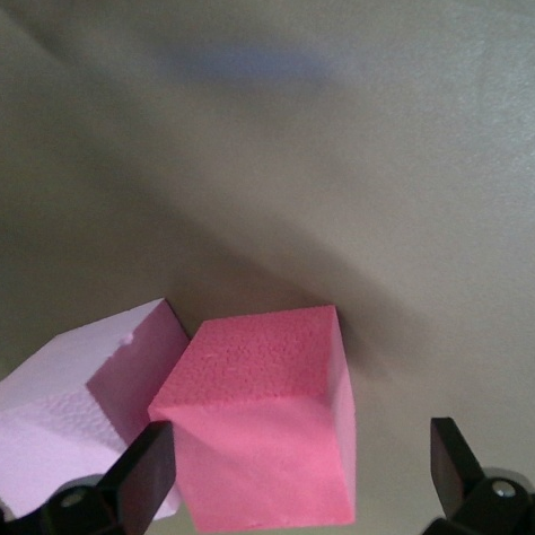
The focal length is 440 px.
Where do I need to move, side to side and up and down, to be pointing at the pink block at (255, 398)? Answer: 14 mm left, 19 mm up
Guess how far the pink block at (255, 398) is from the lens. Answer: 141 mm
